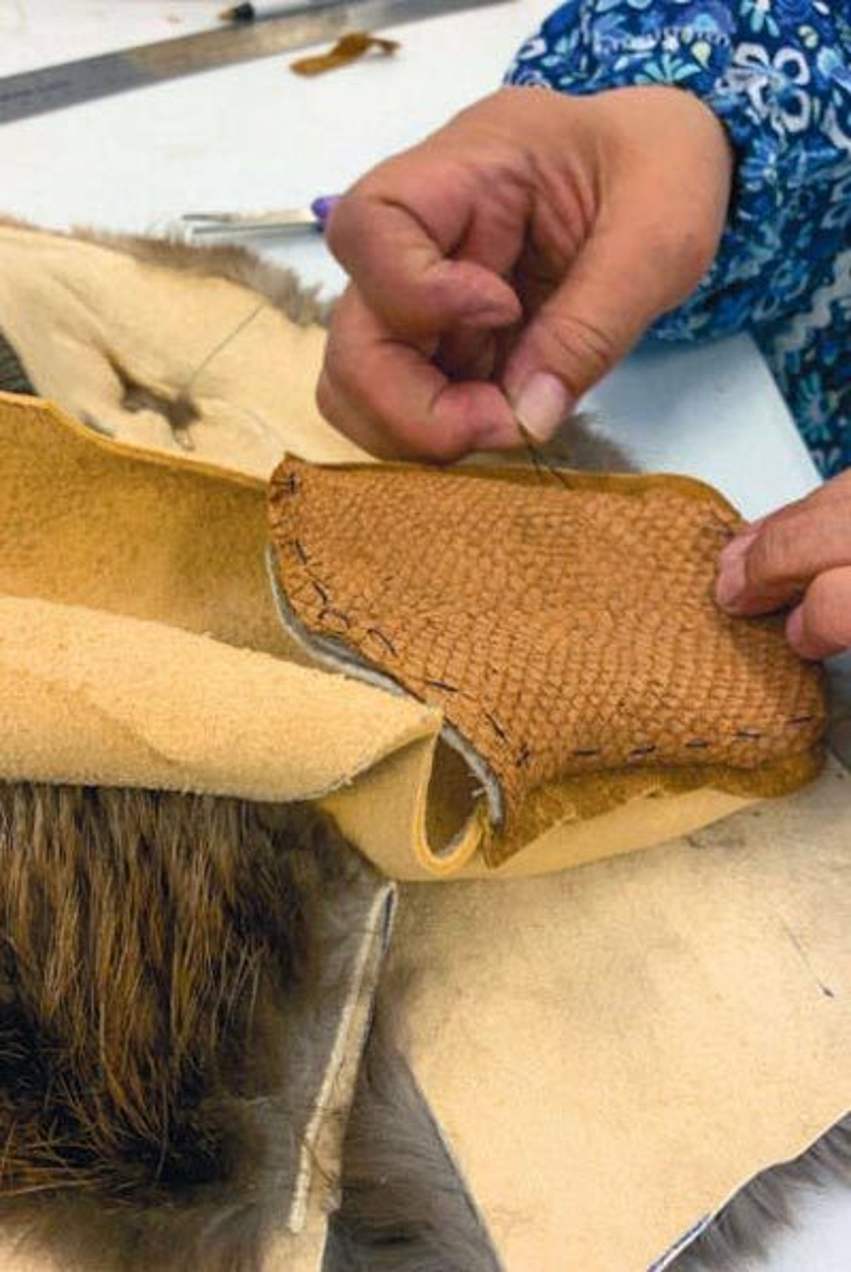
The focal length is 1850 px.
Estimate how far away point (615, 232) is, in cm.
45.9
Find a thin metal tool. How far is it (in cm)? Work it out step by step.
Location: (258, 220)
Opposite edges: (184, 228), (330, 213)
Size in pixels = √((330 - 184)² + (228 - 213)²) = 147 px
True size ≈ 4.8 cm
Distance = focal length × true size / size in pixels = 1850 × 4.8 / 147 = 60.4 cm
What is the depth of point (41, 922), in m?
0.365
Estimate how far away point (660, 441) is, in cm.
52.4
